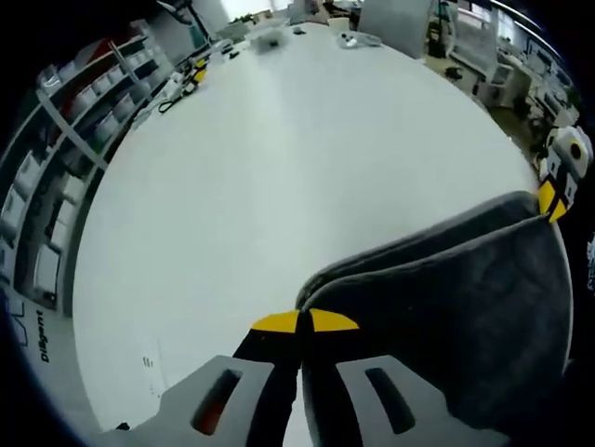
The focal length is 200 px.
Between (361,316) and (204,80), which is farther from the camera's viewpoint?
(204,80)

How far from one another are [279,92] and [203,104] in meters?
0.235

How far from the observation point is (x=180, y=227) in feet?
0.736

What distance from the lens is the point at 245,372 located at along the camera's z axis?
0.171ft

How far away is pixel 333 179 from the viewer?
19.6 centimetres

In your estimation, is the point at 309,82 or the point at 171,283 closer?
the point at 171,283

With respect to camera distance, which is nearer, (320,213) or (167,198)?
(320,213)

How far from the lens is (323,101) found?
26.3 cm

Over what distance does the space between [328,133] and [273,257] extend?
163 mm

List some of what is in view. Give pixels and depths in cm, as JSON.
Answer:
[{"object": "towel", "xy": [447, 316], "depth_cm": 11.7}, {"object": "table", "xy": [280, 176], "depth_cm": 21.5}]

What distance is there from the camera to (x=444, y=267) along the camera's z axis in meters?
0.128

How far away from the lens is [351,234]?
0.550 ft

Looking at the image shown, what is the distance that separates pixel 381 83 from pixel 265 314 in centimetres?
38.1

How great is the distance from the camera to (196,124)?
0.347 meters

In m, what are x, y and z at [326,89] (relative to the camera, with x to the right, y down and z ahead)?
(0.044, -0.226, 0.279)

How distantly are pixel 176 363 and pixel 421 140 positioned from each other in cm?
39.1

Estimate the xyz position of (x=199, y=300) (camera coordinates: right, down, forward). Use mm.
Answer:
(-105, 80, 175)

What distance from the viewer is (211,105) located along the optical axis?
373 mm
